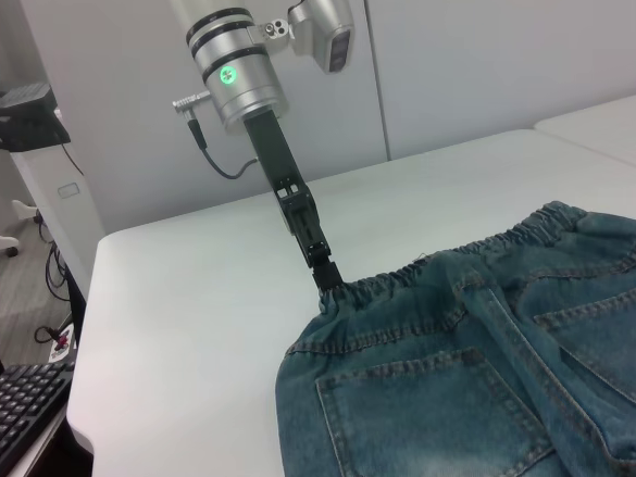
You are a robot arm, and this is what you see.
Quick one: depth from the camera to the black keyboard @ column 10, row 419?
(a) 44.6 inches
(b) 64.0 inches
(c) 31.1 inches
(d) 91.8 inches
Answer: c
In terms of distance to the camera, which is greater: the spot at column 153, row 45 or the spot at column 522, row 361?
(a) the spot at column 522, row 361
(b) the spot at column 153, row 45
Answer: b
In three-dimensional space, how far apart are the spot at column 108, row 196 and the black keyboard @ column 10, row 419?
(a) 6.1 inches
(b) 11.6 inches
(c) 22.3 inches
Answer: b
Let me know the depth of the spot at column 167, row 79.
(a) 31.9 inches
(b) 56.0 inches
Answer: a
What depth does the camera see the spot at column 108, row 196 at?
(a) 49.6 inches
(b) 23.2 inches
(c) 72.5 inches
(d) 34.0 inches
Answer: d
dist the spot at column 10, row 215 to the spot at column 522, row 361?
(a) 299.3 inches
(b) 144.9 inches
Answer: b
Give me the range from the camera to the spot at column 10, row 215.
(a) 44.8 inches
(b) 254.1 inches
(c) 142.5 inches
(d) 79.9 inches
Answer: c
